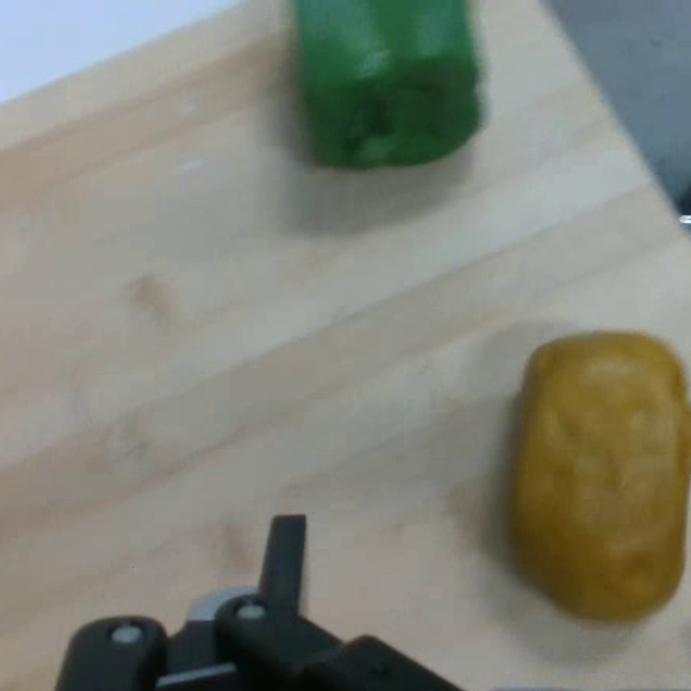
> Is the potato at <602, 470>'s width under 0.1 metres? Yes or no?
yes
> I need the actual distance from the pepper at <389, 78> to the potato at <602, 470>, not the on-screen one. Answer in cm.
14.0 centimetres
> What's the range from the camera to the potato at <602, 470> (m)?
0.281 metres
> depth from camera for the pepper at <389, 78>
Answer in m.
0.304 metres
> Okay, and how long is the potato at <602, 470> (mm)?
90 millimetres
